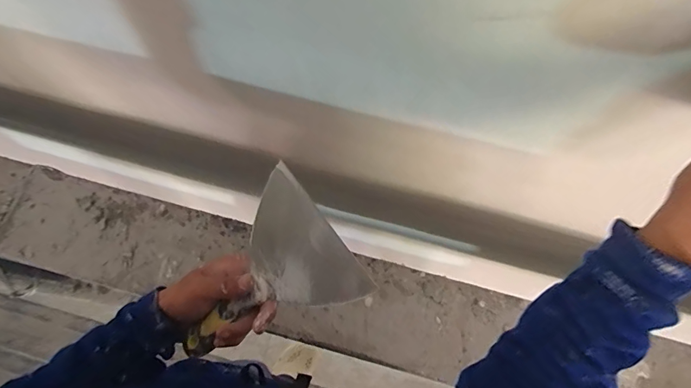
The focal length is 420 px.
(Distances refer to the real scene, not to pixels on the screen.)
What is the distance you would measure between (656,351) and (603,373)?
1.440 ft

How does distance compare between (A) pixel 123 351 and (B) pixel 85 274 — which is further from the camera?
(B) pixel 85 274

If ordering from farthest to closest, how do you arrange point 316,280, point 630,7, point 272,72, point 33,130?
point 33,130 → point 272,72 → point 316,280 → point 630,7

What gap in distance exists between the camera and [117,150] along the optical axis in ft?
2.781

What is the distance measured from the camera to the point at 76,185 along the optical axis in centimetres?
65.6

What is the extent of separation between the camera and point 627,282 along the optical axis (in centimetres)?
26.6

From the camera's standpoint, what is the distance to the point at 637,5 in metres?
0.283

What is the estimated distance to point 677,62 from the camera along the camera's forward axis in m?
0.318

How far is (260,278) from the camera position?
386mm

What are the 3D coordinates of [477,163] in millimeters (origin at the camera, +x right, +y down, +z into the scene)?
(174, -41, 552)

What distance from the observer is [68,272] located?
0.613 m

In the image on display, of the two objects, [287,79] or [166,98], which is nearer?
[287,79]

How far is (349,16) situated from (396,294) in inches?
15.90

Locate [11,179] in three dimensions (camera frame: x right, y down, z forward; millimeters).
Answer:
(-513, -22, 639)

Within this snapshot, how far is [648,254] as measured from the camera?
0.259m

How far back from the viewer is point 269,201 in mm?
391

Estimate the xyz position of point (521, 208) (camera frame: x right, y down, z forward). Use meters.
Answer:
(0.267, 0.023, 0.632)

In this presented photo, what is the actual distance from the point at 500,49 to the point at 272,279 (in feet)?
0.930

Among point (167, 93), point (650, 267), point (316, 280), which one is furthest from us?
point (167, 93)

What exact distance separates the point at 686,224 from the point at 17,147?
1308 mm

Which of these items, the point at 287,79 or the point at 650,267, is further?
the point at 287,79

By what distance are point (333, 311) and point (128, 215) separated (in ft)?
1.137

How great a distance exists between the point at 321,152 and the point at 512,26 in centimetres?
37.2
